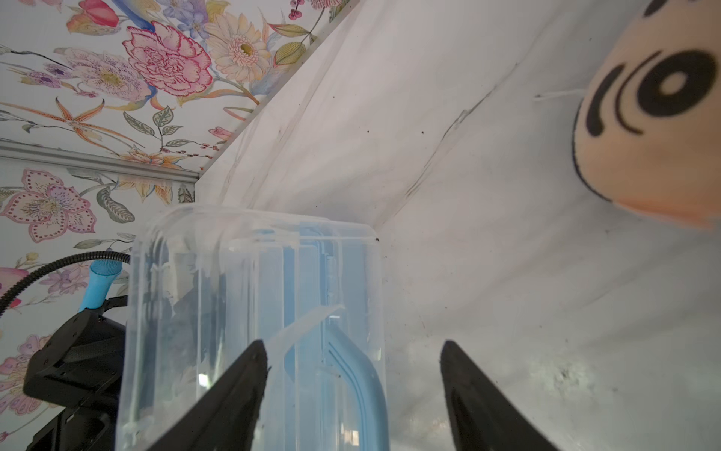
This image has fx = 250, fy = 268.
Between the spot at pixel [645, 330] and the spot at pixel [436, 240], the one that lies farther from the camera is the spot at pixel [436, 240].
Between the spot at pixel [63, 280] and the spot at pixel [622, 63], the one that lies farther from the camera is the spot at pixel [63, 280].
Between the spot at pixel [230, 189] and the spot at pixel [177, 166], the one that lies farther from the camera is the spot at pixel [177, 166].
The distance of the spot at pixel [63, 280] from the spot at pixel [622, 63] is about 979mm.
The z-distance from the camera to the spot at pixel [131, 141] is 644mm.
